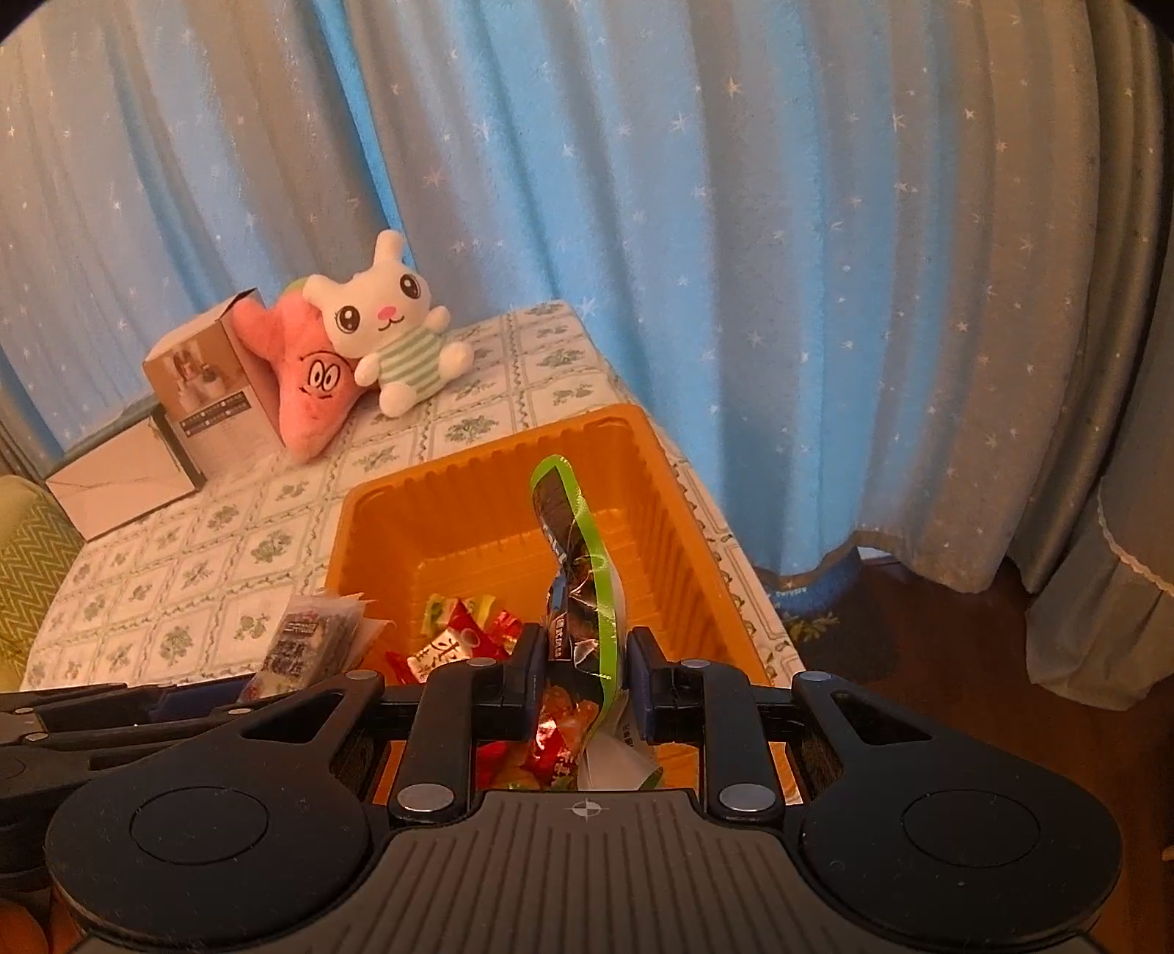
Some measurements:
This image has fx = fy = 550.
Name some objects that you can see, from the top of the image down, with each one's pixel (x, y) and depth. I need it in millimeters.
- blue star curtain: [840, 253], 677 mm
- white rabbit plush toy: [383, 318], 508 mm
- pink starfish plush toy: [318, 389], 546 mm
- brown cardboard box: [219, 398], 532 mm
- orange plastic bin: [464, 523], 379 mm
- red snack packet: [505, 630], 302 mm
- clear plastic snack packet: [368, 630], 188 mm
- clear plastic snack packet: [314, 639], 175 mm

